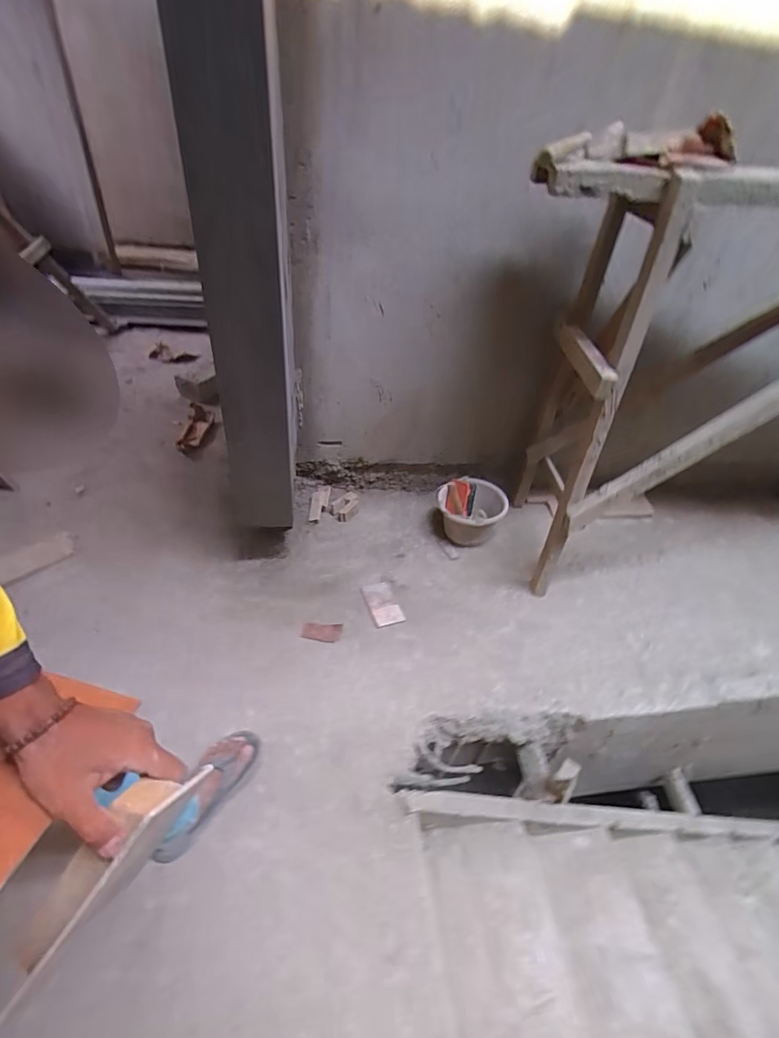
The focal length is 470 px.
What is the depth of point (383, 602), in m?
1.435
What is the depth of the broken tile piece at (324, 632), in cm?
135.2
